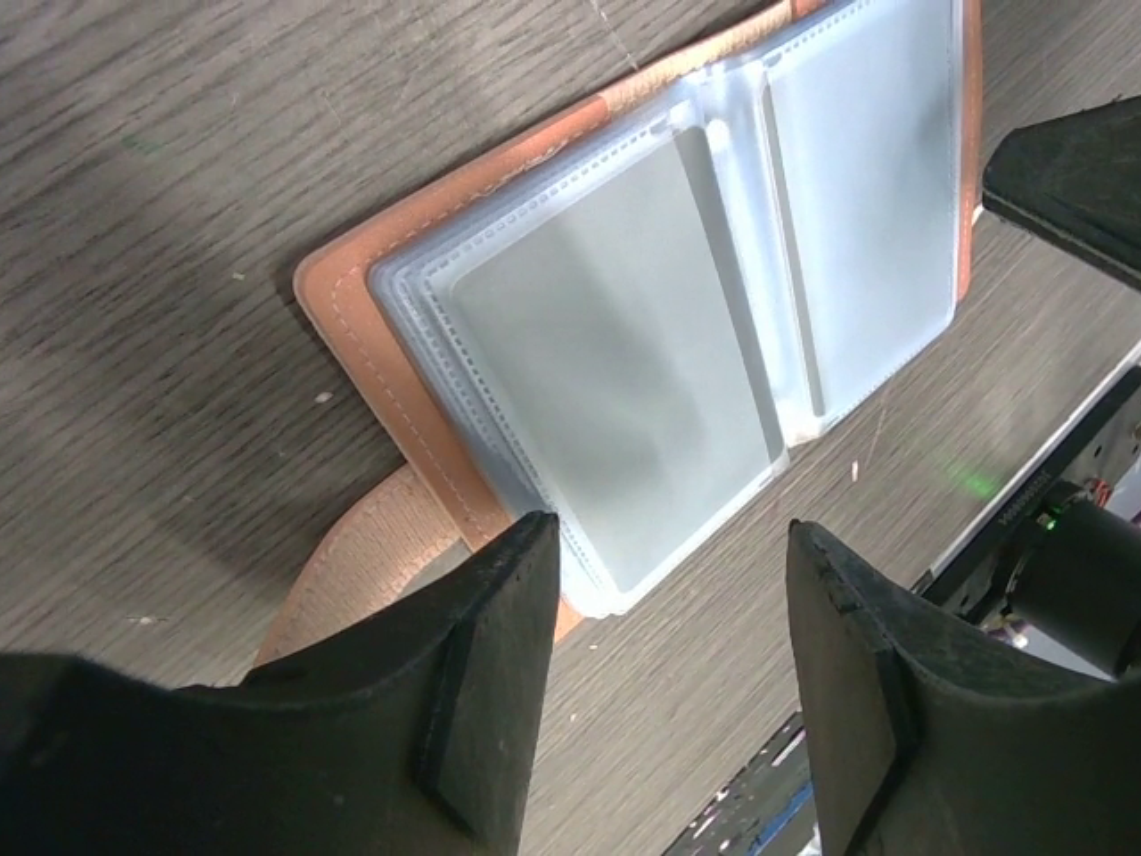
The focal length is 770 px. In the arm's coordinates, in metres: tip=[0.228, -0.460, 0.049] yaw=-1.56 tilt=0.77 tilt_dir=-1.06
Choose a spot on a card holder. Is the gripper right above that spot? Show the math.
Card holder: pixel (664, 307)
Where the gripper would land: (618, 487)
Gap right in the picture ~ 0.011 m
Gap up in the picture ~ 0.037 m
Picture right, in the arm's axes = (cos(yaw), sin(yaw)) = (cos(-1.56), sin(-1.56)) = (0.011, -1.000)
Picture up, in the arm's axes = (-sin(yaw), cos(yaw)) = (1.000, 0.011)
Move = gap right * picture right + gap up * picture up = 0.011 * (0.011, -1.000) + 0.037 * (1.000, 0.011) = (0.037, -0.011) m
Target = tip + move = (0.228, -0.460) + (0.037, -0.011) = (0.265, -0.471) m
Distance to move = sqrt(0.037**2 + (-0.011)**2) = 0.039 m
Lined up (within 0.02 m)? 0.039 >= 0.02, so no
